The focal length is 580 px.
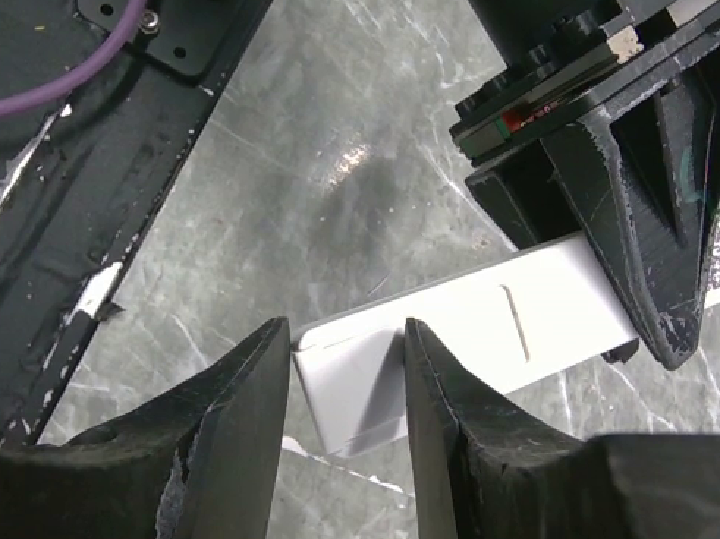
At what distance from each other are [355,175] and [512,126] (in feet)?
0.60

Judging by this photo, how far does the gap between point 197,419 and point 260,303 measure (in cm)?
23.4

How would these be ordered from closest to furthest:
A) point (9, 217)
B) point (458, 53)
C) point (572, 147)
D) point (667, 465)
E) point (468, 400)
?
point (667, 465)
point (468, 400)
point (572, 147)
point (9, 217)
point (458, 53)

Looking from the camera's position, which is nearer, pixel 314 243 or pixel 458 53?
pixel 314 243

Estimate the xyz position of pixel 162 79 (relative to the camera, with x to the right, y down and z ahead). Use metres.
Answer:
(-0.106, -0.101, 0.307)

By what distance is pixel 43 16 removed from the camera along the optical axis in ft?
0.93

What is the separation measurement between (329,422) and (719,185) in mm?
133

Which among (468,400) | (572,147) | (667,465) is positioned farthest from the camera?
(572,147)

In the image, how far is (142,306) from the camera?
295 mm

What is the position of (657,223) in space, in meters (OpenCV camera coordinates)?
(0.086, -0.013, 0.166)

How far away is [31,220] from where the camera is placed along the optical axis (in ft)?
0.91

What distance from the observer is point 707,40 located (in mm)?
153

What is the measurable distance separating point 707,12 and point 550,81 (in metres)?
0.05

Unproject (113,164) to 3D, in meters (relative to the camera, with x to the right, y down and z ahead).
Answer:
(-0.126, -0.054, 0.295)

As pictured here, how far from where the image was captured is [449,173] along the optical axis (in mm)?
368

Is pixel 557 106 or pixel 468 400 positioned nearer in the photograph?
pixel 468 400

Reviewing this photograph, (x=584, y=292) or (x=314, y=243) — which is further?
(x=314, y=243)

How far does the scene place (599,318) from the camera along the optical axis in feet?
0.55

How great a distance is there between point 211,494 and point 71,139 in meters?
0.26

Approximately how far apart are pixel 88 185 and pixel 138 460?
264 millimetres

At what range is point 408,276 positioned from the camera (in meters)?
0.35

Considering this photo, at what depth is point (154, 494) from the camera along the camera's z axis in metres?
0.06

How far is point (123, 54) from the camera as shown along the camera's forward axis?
0.30 m
